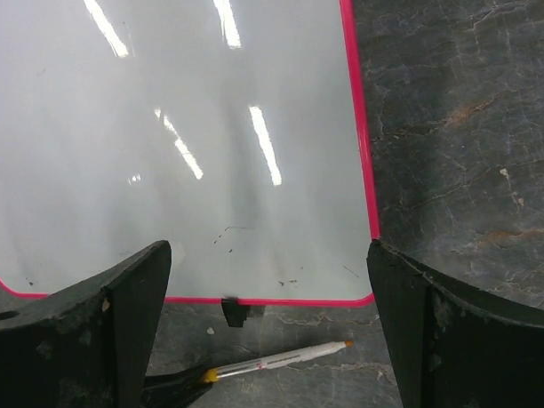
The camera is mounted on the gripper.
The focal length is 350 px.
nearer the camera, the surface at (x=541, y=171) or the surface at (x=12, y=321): surface at (x=12, y=321)
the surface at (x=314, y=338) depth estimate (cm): 30.0
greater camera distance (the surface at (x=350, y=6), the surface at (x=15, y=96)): surface at (x=15, y=96)
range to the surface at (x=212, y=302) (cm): 30.1
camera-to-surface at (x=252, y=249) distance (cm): 26.3
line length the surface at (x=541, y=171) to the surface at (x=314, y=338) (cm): 22.2
